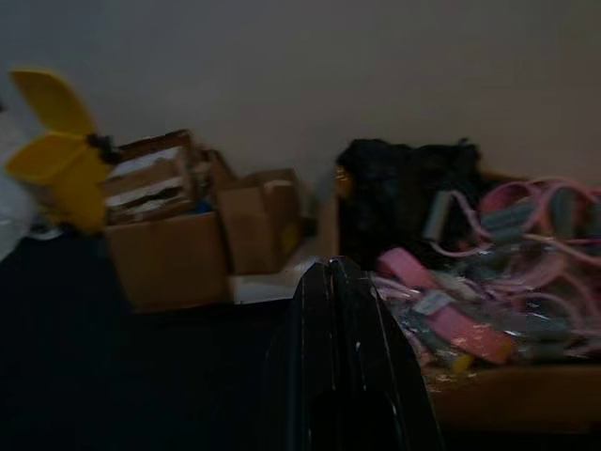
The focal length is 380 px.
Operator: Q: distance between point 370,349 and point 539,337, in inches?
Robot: About 24.0 in.
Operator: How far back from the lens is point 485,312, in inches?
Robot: Estimated at 24.0 in.
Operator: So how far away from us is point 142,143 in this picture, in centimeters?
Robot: I'd estimate 97.8 cm.
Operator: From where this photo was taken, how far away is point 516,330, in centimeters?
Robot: The depth is 57.4 cm.
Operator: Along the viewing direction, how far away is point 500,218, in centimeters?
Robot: It's 64.9 cm away.
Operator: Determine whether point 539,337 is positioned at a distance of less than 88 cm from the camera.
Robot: Yes.
